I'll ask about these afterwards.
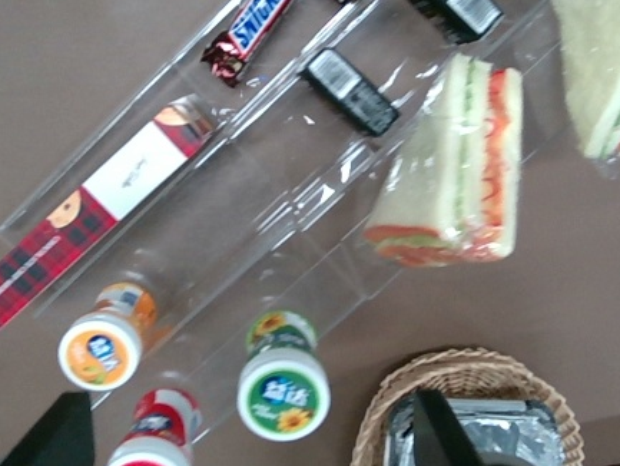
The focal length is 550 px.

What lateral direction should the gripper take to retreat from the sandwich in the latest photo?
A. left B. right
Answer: A
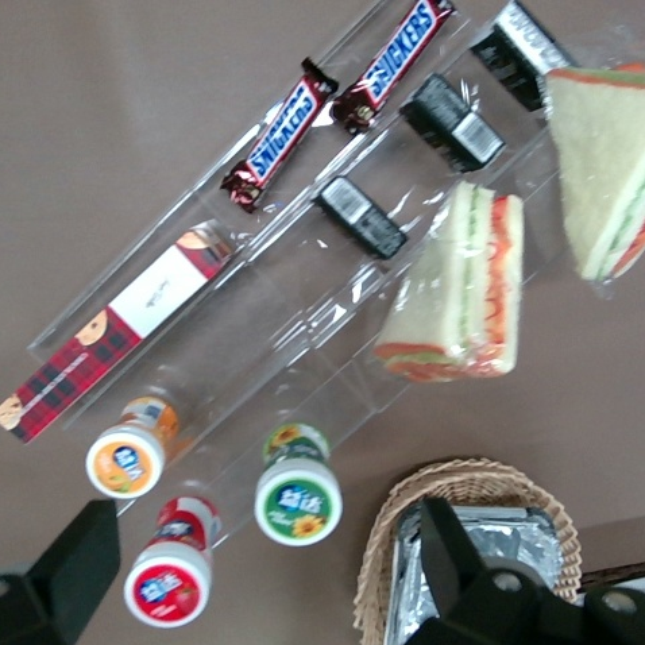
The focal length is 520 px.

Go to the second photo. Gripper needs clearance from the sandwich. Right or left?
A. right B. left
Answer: B
